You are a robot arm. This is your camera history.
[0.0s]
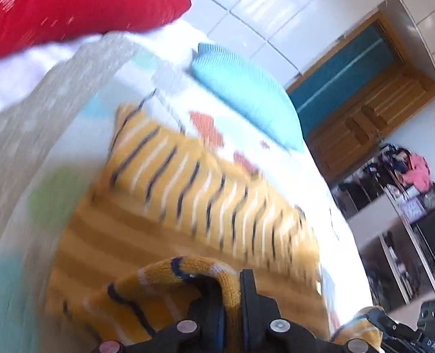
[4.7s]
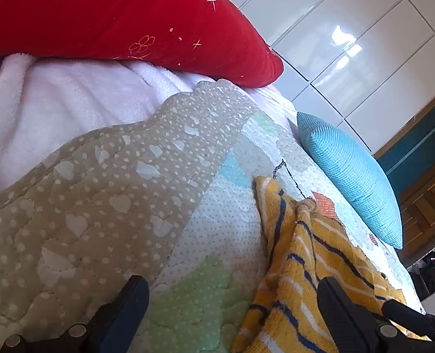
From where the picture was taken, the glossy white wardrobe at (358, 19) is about 153.4 cm away.
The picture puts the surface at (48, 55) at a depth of 18.1 cm.
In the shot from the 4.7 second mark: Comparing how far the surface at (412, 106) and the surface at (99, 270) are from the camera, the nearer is the surface at (99, 270).
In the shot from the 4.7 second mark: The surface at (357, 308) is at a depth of 7.2 cm.
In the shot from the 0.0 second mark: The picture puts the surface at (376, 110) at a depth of 262.1 cm.
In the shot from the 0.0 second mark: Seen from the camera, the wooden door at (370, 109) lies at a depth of 271.3 cm.
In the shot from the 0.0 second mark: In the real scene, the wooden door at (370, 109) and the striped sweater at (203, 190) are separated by 321.1 cm, point to point.
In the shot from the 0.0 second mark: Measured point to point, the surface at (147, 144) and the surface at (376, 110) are 319.5 cm apart.
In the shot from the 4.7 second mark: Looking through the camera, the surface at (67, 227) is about 10.4 cm away.
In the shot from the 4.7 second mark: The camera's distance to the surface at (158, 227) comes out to 14.6 cm.
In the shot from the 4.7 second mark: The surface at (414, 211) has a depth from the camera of 237.7 cm.
